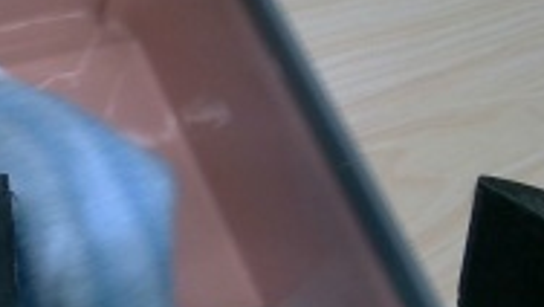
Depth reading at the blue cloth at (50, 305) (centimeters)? 14.7 centimetres.
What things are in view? Blue cloth, pink bin, wooden table, black gripper fingers
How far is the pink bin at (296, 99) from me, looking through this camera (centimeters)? 20.3 centimetres.
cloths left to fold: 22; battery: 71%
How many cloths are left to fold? There are 22 cloths left to fold.
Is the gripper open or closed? Open
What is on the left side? A light blue cloth
